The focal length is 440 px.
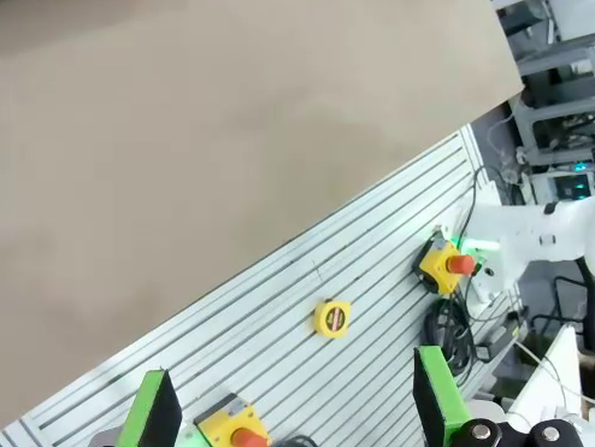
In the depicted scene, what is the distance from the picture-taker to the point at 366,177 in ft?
1.881

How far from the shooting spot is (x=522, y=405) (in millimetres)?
872

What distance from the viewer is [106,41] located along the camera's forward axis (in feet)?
1.275

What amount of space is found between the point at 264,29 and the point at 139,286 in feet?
1.074

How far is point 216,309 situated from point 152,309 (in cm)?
19.4

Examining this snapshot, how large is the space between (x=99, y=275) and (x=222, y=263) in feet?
0.424

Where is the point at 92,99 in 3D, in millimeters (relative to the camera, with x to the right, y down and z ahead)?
(-197, -122, 382)

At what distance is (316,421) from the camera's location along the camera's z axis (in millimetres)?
685

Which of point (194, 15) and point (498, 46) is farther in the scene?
point (498, 46)

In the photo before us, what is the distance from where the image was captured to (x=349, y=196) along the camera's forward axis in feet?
1.822

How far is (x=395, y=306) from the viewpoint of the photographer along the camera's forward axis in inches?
31.20

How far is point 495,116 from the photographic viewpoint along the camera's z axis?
8.218 feet

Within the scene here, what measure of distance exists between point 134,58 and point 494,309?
0.926 m

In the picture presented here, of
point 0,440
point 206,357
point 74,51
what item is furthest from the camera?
point 206,357

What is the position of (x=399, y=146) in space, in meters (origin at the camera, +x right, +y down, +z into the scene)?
(0.146, -0.111, 0.612)

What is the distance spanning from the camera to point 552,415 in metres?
0.943

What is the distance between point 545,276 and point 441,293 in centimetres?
252.2

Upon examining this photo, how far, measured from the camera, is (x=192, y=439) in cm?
55.5

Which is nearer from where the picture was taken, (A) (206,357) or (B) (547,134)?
(A) (206,357)

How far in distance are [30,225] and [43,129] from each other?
0.296ft

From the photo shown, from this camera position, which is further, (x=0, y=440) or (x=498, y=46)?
(x=498, y=46)

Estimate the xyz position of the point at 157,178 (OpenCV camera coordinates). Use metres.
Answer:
(-0.138, -0.045, 0.417)

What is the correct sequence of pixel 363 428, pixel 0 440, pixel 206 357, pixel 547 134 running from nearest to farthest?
pixel 0 440
pixel 206 357
pixel 363 428
pixel 547 134
